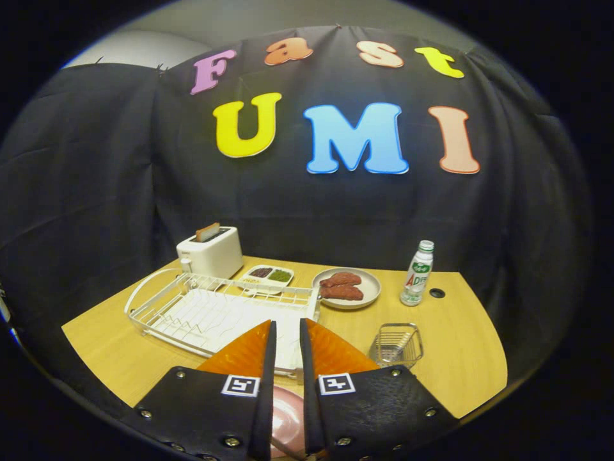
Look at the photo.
Along the camera's viewing axis, the plastic bottle near (x=417, y=274) is 45.6 cm out.
A string stretched from the white toaster near (x=210, y=250) to the small two-part sauce dish near (x=268, y=275) would measure 20.5 cm.
Of the small two-part sauce dish near (x=268, y=275) and the white toaster near (x=210, y=250), nearest the camera position is the white toaster.
As far as I can tell, pixel (x=357, y=272) is 64.2 cm from the camera.
